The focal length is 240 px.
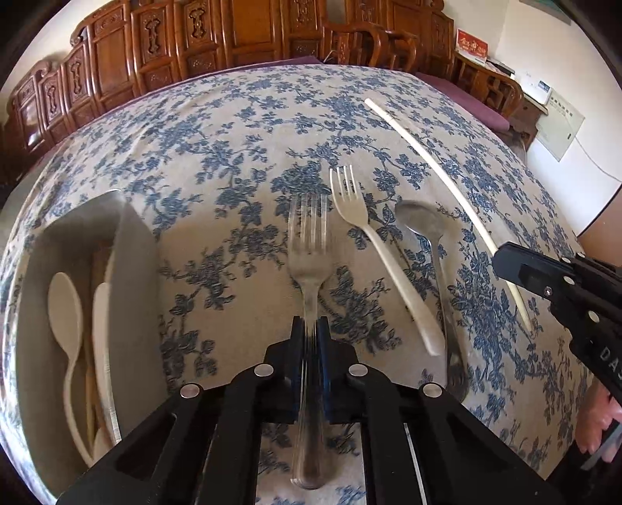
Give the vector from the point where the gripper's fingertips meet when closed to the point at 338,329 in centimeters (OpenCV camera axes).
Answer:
(1.7, 0.4, 0.6)

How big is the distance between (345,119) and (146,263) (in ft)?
0.875

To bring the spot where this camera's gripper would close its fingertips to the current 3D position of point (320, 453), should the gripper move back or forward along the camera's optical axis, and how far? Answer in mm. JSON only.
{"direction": "back", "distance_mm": 31}

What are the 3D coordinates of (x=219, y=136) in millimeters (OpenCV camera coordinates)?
(-106, -148, 234)

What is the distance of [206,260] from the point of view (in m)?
0.155

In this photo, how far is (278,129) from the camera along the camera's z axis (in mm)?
241

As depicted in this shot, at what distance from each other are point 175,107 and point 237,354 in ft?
1.367

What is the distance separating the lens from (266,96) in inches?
11.80

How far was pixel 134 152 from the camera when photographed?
23.0 centimetres

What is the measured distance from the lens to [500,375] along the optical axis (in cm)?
11.8

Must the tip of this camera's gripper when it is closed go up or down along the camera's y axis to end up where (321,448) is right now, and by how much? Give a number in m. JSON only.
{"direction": "down", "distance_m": 0.064}

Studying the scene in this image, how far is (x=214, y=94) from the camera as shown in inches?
12.44

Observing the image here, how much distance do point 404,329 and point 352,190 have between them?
4.64 inches

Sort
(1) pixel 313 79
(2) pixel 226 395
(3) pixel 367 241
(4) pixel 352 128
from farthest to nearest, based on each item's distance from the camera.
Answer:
(1) pixel 313 79, (4) pixel 352 128, (3) pixel 367 241, (2) pixel 226 395

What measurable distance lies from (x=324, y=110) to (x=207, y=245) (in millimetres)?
243

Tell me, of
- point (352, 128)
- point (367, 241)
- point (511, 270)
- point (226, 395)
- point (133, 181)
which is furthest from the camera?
point (352, 128)

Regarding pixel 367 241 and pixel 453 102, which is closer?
pixel 367 241

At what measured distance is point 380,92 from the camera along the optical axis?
338mm

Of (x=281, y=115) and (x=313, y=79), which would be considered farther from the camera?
(x=313, y=79)

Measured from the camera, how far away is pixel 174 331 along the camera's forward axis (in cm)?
12.9

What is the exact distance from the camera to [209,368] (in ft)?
0.395

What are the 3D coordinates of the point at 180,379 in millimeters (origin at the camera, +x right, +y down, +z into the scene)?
(-77, 68, 115)

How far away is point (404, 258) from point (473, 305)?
65 mm

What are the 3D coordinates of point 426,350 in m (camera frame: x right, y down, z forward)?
(0.072, 0.053, 0.130)

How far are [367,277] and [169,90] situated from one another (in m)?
0.576

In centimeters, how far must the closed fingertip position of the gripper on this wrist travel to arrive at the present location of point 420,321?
6.7

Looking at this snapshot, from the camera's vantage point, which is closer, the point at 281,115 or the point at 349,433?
the point at 349,433
